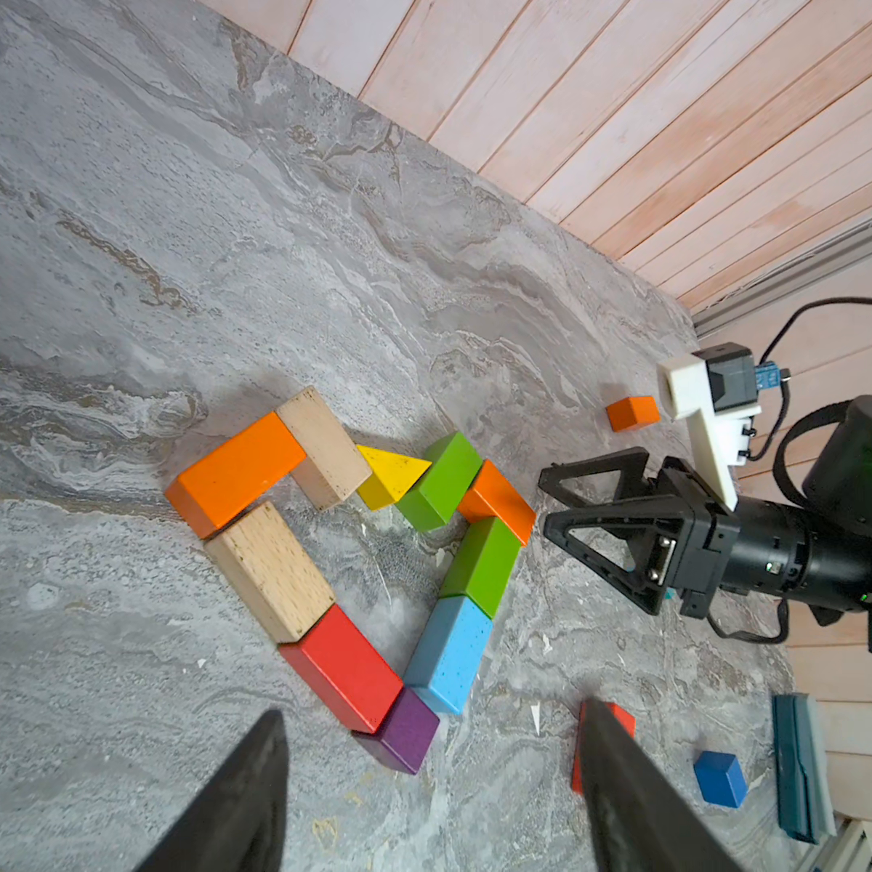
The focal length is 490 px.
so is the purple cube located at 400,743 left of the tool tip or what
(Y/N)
Y

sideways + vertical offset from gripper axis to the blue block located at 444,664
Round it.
Right 0.01 m, then down 0.14 m

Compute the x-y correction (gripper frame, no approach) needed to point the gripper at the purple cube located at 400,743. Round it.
Left 0.02 m, then down 0.15 m

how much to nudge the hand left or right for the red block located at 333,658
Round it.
Left 0.05 m

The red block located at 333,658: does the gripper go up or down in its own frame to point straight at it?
Down

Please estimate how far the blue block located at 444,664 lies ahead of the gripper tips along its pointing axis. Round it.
0.13 m

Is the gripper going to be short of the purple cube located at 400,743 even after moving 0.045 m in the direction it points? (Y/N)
Y

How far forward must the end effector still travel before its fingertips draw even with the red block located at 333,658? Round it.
0.11 m

